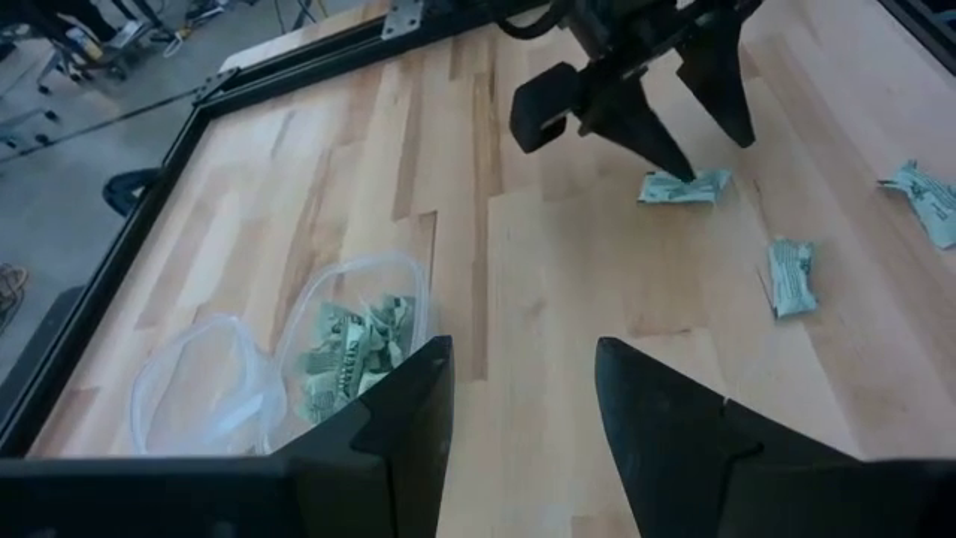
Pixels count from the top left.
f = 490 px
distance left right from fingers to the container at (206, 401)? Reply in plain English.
Looks like 22.0 cm left.
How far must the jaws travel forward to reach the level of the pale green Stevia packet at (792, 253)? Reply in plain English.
Estimated 15.9 cm.
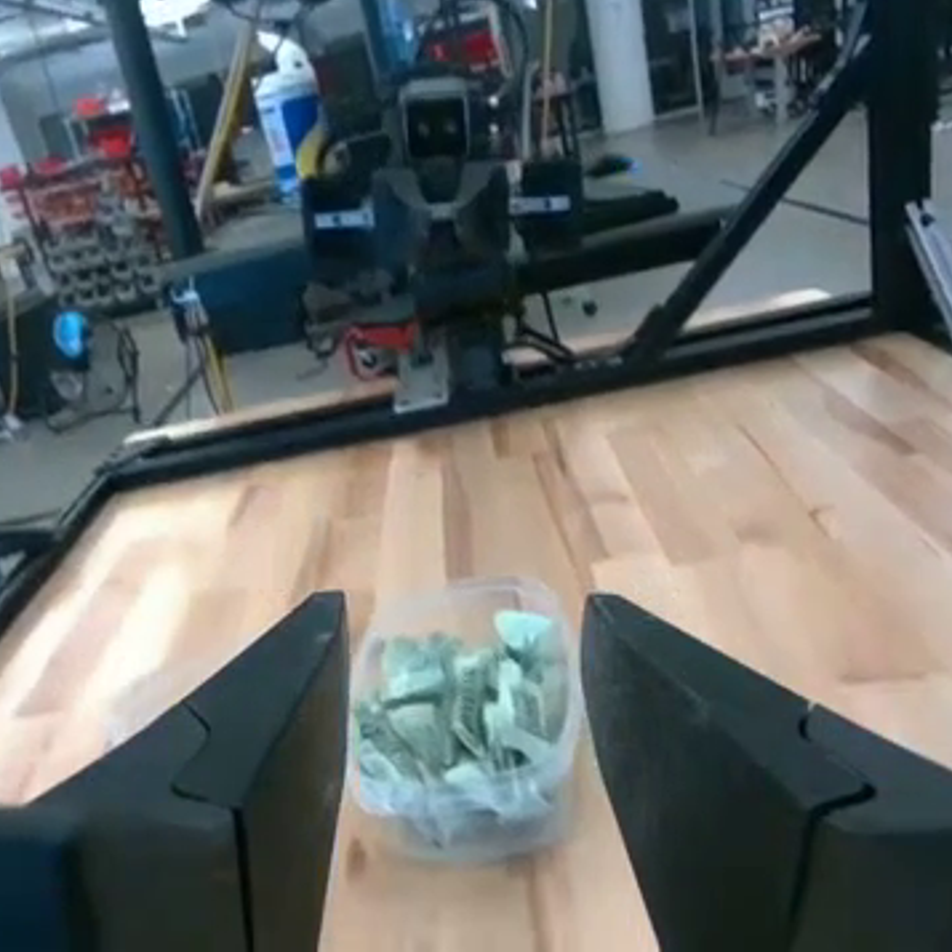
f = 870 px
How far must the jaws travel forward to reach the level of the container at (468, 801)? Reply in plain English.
Estimated 15.7 cm.
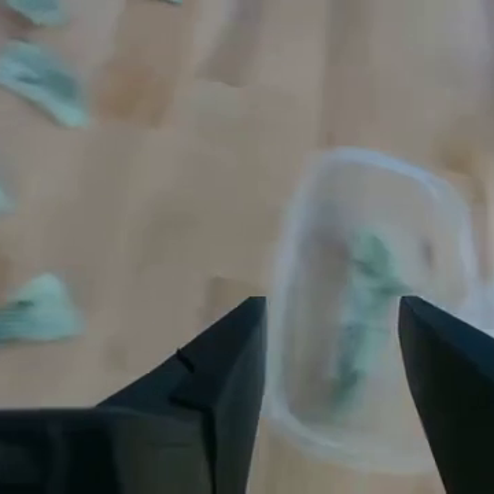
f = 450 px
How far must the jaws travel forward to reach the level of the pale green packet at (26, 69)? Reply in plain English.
Estimated 16.3 cm.
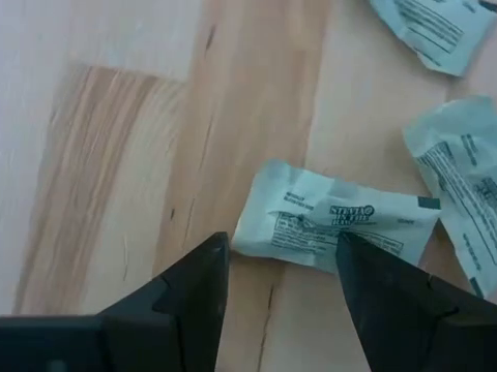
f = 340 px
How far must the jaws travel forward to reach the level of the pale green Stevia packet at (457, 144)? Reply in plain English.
Estimated 0.8 cm.
